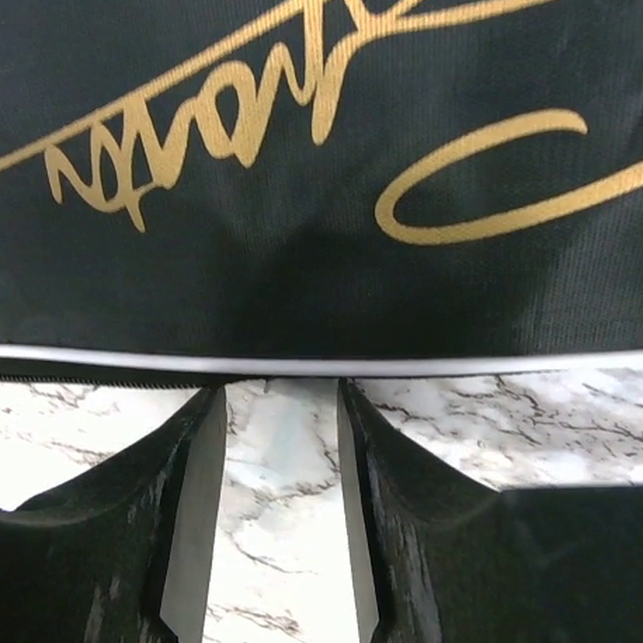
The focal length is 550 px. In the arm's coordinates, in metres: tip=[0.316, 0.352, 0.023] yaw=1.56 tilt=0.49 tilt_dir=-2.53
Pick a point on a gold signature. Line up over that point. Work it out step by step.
Gold signature: at (319, 89)
Going straight down, the gripper lands at: (289, 381)
Offset right in the image ≈ 0.018 m
Offset up in the image ≈ 0.079 m
Image right, in the arm's axes = (cos(yaw), sin(yaw)) = (cos(1.56), sin(1.56)) = (0.011, 1.000)
Image up, in the arm's axes = (-sin(yaw), cos(yaw)) = (-1.000, 0.011)
Move = offset right · image right + offset up · image up = 0.018 · (0.011, 1.000) + 0.079 · (-1.000, 0.011) = (-0.079, 0.019) m
Goal = tip + move = (0.316, 0.352) + (-0.079, 0.019) = (0.237, 0.371) m
Length of the move = √((-0.079)² + 0.019²) = 0.081 m
Lined up already (within 0.02 m)? 0.081 ≥ 0.02, so no
